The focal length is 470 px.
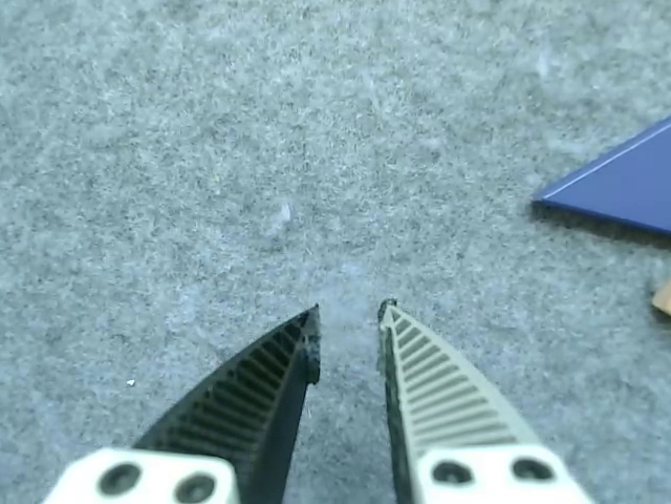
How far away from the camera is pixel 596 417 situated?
5.89 inches

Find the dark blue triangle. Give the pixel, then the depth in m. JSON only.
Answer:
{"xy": [625, 189], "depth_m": 0.135}

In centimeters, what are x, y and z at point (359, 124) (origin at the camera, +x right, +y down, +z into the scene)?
(0.7, -4.2, 15.1)

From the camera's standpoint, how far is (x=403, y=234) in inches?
5.99

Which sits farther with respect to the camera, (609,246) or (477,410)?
(609,246)

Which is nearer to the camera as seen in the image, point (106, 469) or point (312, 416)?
point (106, 469)

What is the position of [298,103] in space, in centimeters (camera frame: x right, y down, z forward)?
(-1.3, -4.9, 15.3)

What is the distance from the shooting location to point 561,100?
145 mm

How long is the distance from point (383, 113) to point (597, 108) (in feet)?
0.211

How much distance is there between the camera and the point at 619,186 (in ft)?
0.443

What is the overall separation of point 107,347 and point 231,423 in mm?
96

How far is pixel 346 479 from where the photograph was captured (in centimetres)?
15.9

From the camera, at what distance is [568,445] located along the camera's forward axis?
15.1 centimetres

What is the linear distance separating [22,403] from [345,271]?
4.96 inches

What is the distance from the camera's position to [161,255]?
0.528ft

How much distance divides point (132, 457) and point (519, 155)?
0.428 feet

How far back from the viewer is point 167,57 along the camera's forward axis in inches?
6.16

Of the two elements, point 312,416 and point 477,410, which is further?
point 312,416
